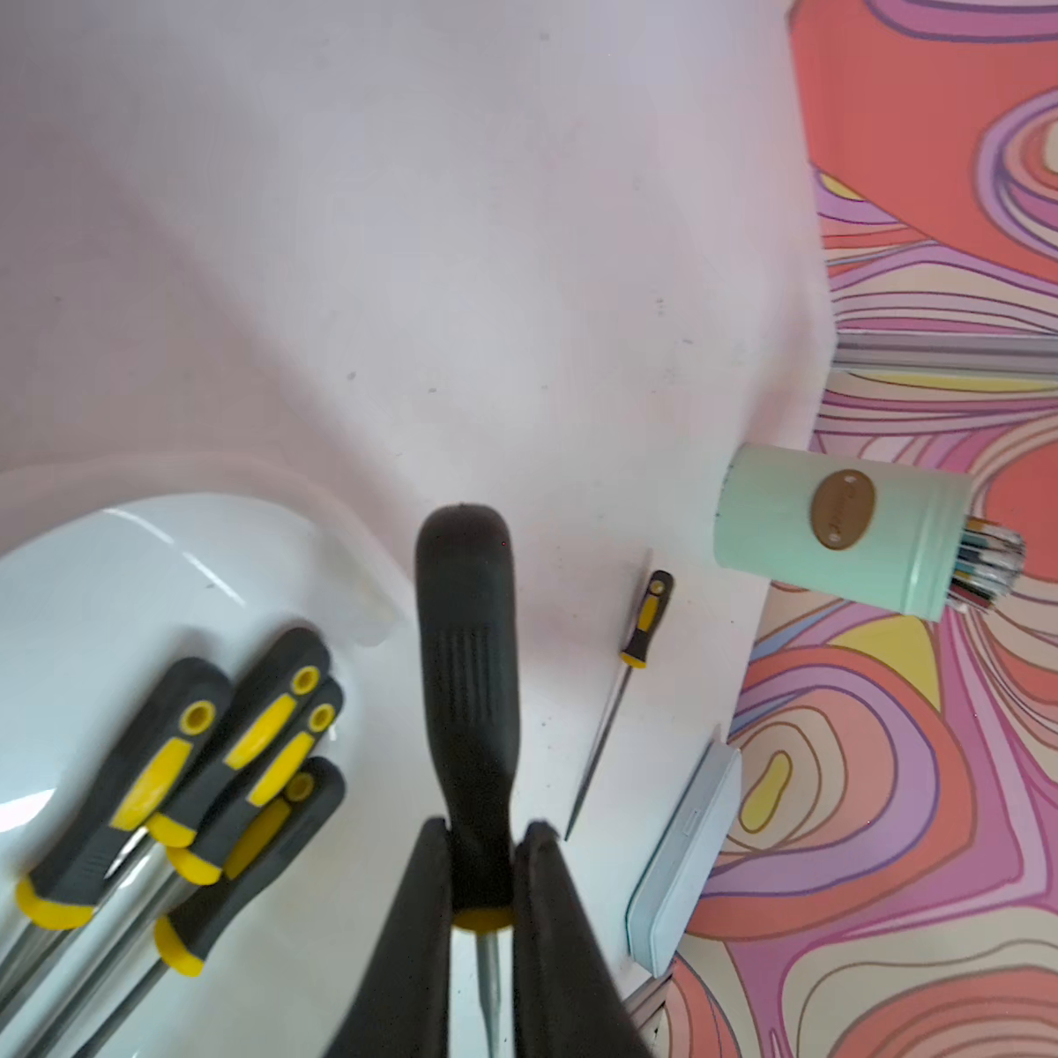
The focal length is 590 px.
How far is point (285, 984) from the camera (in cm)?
20.9
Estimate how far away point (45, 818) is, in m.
0.140
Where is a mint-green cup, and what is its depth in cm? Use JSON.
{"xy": [891, 570], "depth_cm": 41.5}
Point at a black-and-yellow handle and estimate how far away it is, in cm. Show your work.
Pixel: (186, 707)
Opposite edges: (96, 775), (151, 813)
Size in the image = sqrt((151 - 96)^2 + (813 - 775)^2) = 67 px
Physical size: about 1.6 cm
Depth = focal length * physical size / size in the image = 590 * 1.6 / 67 = 14.1 cm
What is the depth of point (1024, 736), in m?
0.575
